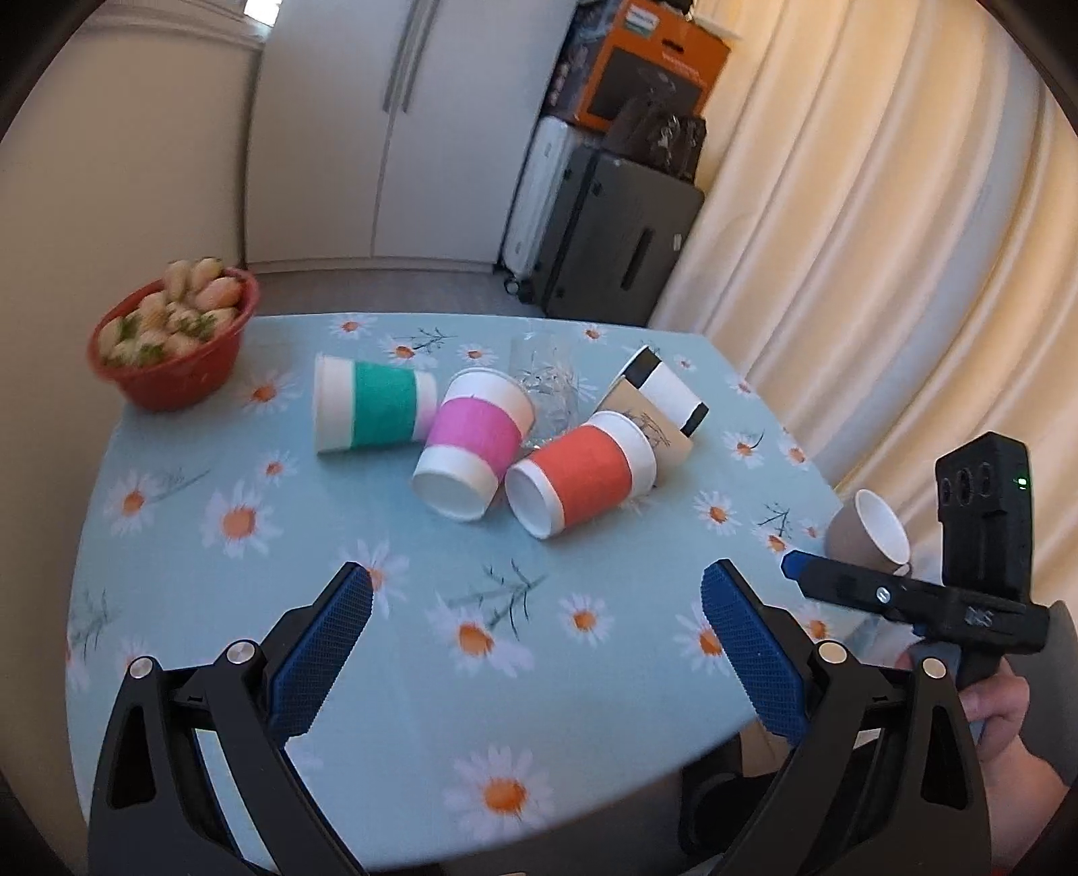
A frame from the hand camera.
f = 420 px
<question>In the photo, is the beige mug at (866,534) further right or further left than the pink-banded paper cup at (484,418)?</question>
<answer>right</answer>
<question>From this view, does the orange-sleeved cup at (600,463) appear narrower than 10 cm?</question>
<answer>Yes</answer>
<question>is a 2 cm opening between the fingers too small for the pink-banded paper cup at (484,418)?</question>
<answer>Yes</answer>
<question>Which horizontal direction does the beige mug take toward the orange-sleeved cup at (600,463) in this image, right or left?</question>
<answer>left</answer>
